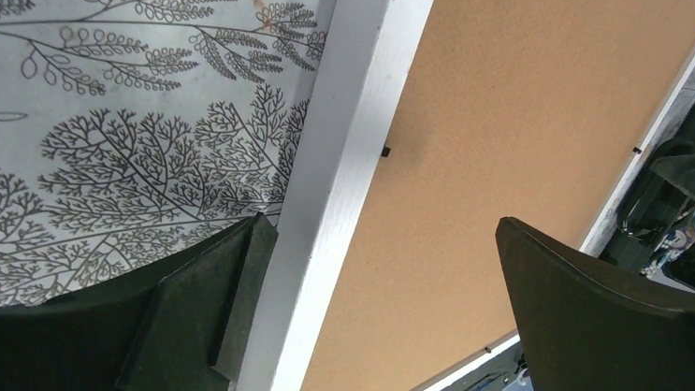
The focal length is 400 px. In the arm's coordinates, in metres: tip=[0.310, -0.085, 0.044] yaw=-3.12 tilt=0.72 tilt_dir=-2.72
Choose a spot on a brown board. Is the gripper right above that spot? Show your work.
Brown board: at (566, 23)
Spot straight below the gripper: (366, 207)
Gap right in the image ≈ 0.134 m
Gap up in the image ≈ 0.045 m
Image right, in the arm's axes = (cos(yaw), sin(yaw)) = (cos(-3.12), sin(-3.12)) = (-1.000, -0.022)
Image up, in the arm's axes = (-sin(yaw), cos(yaw)) = (0.022, -1.000)
Move = gap right × image right + gap up × image up = 0.134 × (-1.000, -0.022) + 0.045 × (0.022, -1.000) = (-0.133, -0.048) m
Target = tip + move = (0.310, -0.085) + (-0.133, -0.048) = (0.177, -0.133) m
Length of the move = √((-0.133)² + (-0.048)²) = 0.141 m
Lined up (within 0.02 m)? 0.141 ≥ 0.02, so no
